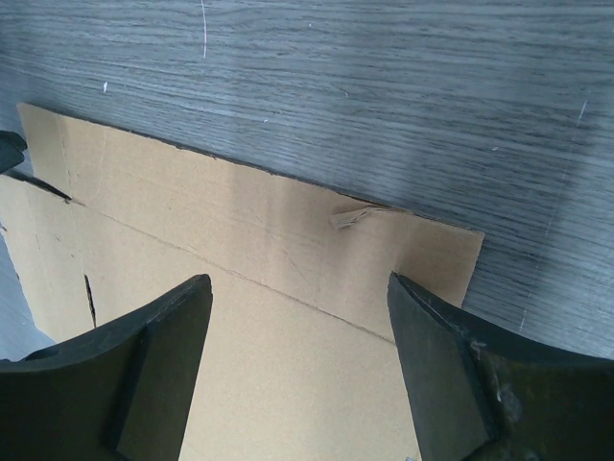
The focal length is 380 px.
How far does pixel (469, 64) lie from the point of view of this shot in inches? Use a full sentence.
From the viewpoint of this photo, pixel (469, 64) is 4.6 in away.
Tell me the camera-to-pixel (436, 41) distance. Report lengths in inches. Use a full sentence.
The distance between the lens and pixel (436, 41) is 4.7 in.
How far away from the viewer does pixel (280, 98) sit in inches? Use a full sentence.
Pixel (280, 98) is at a depth of 6.1 in.
